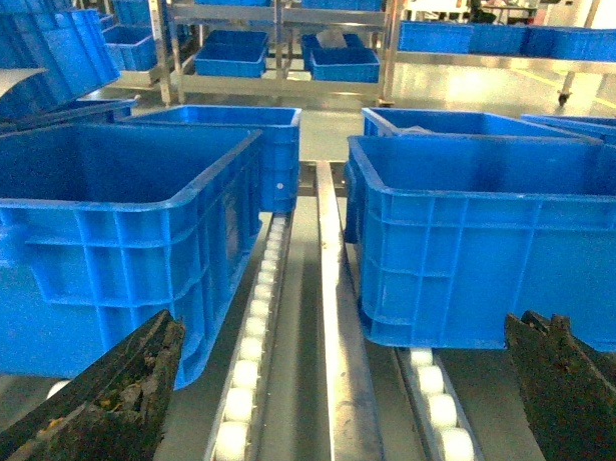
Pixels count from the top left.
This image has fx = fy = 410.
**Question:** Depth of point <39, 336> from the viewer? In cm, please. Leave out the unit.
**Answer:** 31.8

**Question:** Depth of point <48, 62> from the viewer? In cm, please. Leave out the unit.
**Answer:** 78.5

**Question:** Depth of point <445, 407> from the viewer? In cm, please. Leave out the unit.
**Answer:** 32.9

